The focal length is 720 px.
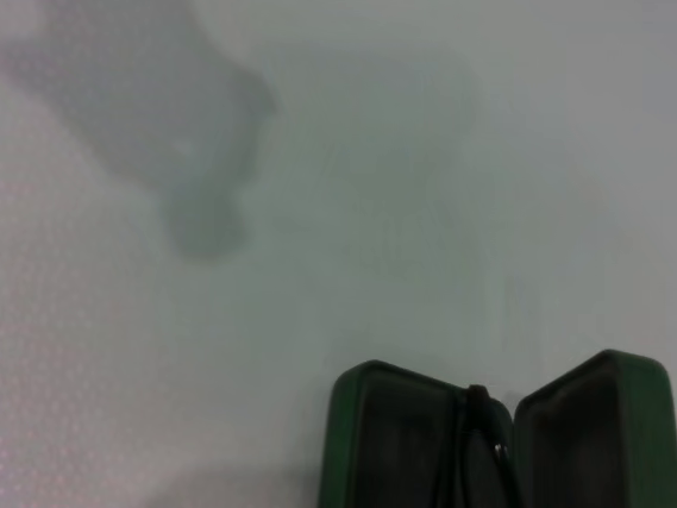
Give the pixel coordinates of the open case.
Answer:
(641,449)

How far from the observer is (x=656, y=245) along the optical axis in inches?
13.42

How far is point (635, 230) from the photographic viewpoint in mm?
336

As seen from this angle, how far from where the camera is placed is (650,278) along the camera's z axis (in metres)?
0.33

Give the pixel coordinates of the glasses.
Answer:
(476, 441)

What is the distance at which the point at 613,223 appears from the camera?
0.33 metres

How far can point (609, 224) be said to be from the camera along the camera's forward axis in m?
0.33
